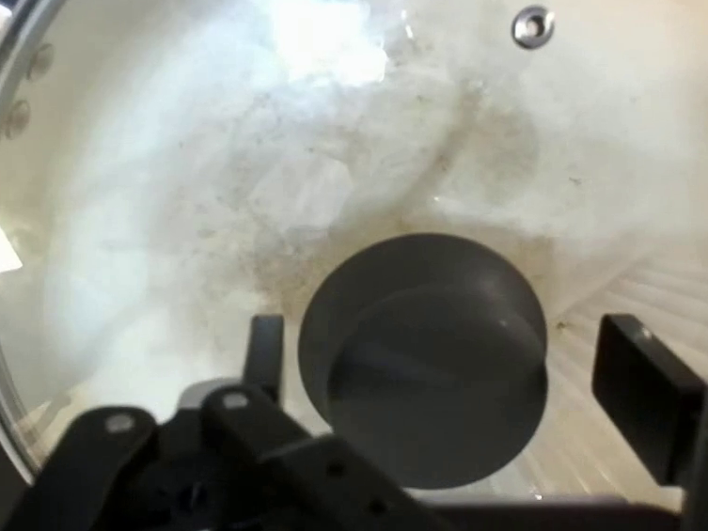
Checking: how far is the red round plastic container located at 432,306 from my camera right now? not in view
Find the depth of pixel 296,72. about 199 millimetres
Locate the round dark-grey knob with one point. 426,359
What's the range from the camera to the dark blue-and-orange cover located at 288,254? not in frame
